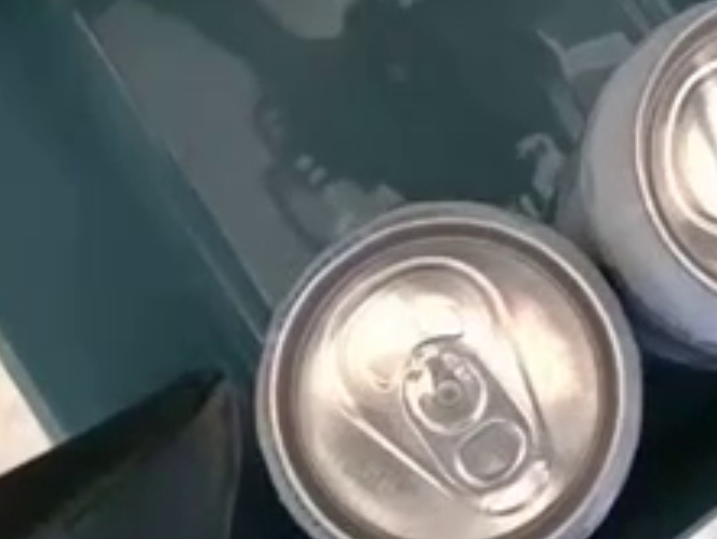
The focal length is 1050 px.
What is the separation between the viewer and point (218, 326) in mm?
295

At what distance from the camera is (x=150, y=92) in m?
0.31

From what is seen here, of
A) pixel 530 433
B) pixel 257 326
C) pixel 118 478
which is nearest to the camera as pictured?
pixel 118 478

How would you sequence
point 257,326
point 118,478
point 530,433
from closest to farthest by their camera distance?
point 118,478 < point 530,433 < point 257,326

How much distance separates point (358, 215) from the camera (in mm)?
300

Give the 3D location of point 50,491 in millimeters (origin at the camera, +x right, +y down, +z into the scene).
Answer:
(-22, 16, 79)

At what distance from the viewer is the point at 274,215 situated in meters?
0.30

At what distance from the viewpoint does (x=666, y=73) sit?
0.567ft

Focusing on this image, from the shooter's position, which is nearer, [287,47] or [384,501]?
[384,501]

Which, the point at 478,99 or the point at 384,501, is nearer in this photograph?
the point at 384,501

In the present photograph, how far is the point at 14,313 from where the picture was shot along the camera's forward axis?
0.637ft

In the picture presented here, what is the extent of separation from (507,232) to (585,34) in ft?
0.48

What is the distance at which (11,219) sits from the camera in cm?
22.2

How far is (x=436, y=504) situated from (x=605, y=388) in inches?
1.28

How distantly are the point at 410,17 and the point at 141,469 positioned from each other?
0.24 m

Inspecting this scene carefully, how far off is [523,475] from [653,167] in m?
0.05

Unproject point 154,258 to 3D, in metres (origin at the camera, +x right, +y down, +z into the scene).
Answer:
(-0.054, -0.003, 0.292)

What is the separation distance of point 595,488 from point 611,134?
0.194 feet

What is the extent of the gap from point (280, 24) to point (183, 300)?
0.09m

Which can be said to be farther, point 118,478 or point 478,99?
point 478,99

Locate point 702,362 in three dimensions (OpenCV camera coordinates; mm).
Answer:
(64, 17, 189)

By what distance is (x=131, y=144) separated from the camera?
0.31 metres

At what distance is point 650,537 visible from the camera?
214 mm
